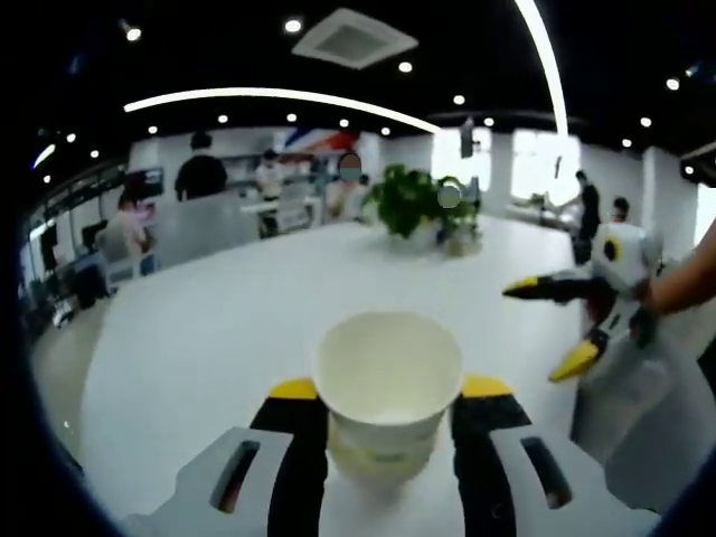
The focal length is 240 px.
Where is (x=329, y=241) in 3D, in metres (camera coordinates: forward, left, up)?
(0.981, 0.224, 0.142)

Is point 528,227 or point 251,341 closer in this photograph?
point 251,341

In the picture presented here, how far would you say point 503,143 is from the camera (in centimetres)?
433.0

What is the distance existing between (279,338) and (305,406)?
1.085 feet

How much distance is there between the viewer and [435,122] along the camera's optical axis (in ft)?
16.689

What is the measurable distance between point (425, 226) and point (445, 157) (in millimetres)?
5563

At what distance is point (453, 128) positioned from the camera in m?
4.944

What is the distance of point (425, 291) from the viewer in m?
0.553

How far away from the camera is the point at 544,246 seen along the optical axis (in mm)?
1002

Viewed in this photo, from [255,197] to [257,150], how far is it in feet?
3.536

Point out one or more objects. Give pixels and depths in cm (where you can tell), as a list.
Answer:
- white paper cup (387,380)
- potted plant (416,204): 71.6 cm

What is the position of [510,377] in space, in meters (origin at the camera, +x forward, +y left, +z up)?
(0.286, -0.185, -0.149)

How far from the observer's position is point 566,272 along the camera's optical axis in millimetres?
233

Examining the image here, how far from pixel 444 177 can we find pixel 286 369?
2.425ft

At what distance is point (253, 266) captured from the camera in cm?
69.9

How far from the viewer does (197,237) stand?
2.608ft

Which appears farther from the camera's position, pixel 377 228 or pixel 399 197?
pixel 377 228

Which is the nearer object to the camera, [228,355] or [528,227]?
[228,355]
